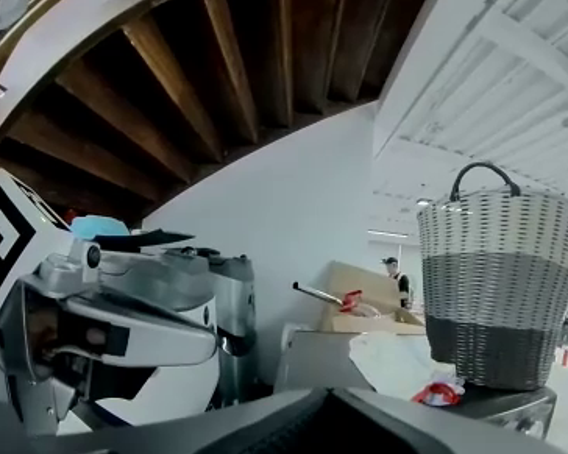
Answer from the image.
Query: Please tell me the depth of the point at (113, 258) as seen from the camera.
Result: Approx. 45.2 centimetres.
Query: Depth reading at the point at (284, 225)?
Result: Approx. 175.6 centimetres.
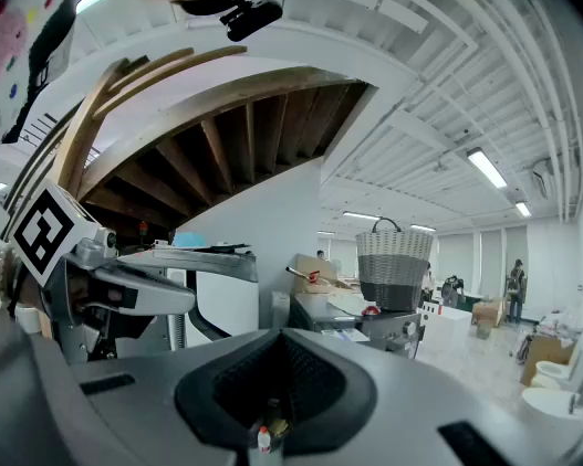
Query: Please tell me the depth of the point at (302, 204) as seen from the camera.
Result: Approx. 216.8 centimetres.
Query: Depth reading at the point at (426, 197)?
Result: Approx. 322.8 centimetres.
